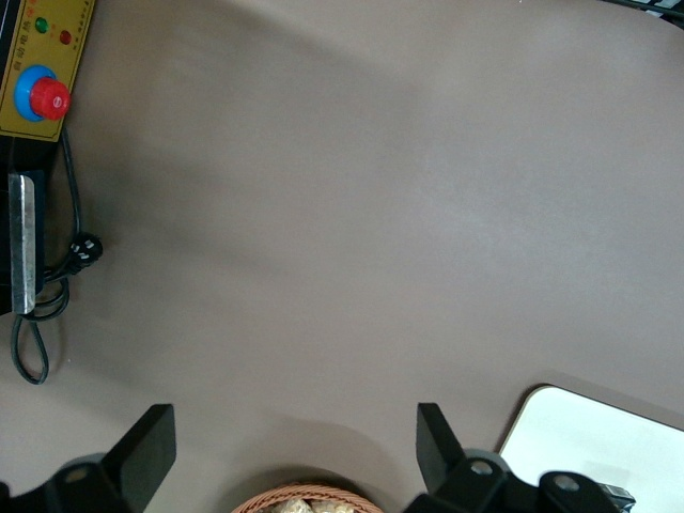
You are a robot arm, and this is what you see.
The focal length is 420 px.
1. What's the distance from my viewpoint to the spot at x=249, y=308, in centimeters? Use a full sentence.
The distance between the lens and the spot at x=249, y=308 is 53.1 cm.
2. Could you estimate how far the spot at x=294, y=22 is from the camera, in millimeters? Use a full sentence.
From the viewpoint of this photo, the spot at x=294, y=22 is 474 mm away.
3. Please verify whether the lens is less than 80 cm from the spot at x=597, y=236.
yes
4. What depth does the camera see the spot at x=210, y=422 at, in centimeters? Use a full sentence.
From the viewpoint of this photo, the spot at x=210, y=422 is 56.2 cm away.
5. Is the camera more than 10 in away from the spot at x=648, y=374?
yes
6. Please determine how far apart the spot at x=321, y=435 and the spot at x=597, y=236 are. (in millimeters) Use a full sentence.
The Euclidean distance from the spot at x=321, y=435 to the spot at x=597, y=236 measures 438 mm.
